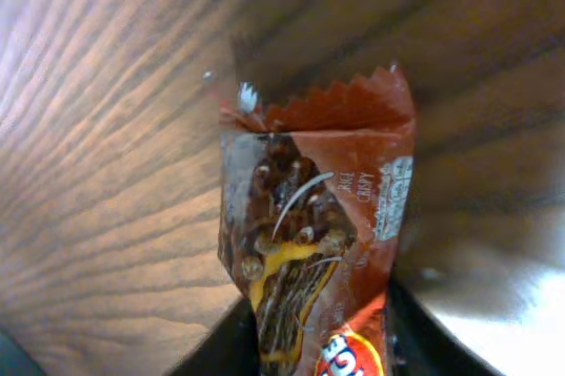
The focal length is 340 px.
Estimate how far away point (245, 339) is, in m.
0.07
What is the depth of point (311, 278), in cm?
7.3
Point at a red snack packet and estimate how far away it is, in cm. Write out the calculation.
Position in the image: (318, 161)
Endpoints: (221, 219), (400, 222)
Apparent size = sqrt((400 - 221)^2 + (222 - 219)^2) = 179 px
True size ≈ 4.1 cm
Distance from the camera = focal length * true size / apparent size = 340 * 4.1 / 179 = 7.8 cm
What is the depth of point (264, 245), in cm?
7.4
